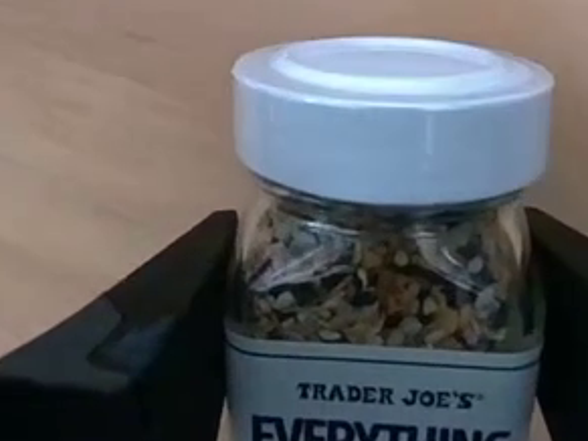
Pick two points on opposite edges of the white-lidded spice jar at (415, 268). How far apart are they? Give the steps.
Actual size: about 3.9 cm
Edges: (234, 262), (533, 272)
Apparent size = sqrt((533 - 234)^2 + (272 - 262)^2) = 299 px
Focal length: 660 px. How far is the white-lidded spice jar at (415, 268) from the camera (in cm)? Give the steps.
Distance = focal length * actual size / apparent size = 660 * 3.9 / 299 = 8.6 cm
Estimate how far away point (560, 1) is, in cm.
12.3
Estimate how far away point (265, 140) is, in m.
0.08
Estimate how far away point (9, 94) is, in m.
0.15
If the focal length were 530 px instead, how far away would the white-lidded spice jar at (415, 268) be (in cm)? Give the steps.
Distance = focal length * actual size / apparent size = 530 * 3.9 / 299 = 6.9 cm
